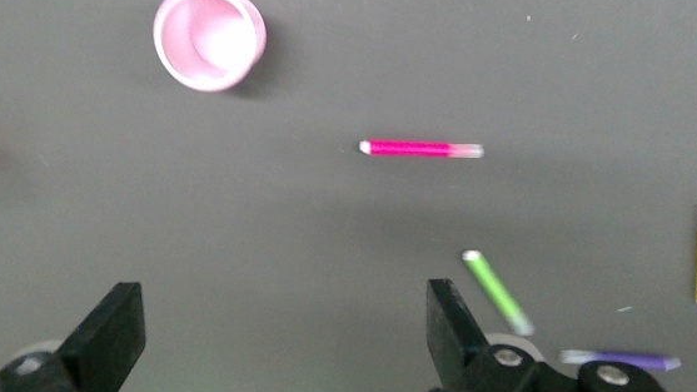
Say whether the arm needs to shift left or right to align with the pink cup.
The answer is left.
What distance along the pointing axis separates the jaws from the pink cup? Roughly is fine.
Around 369 millimetres to go.
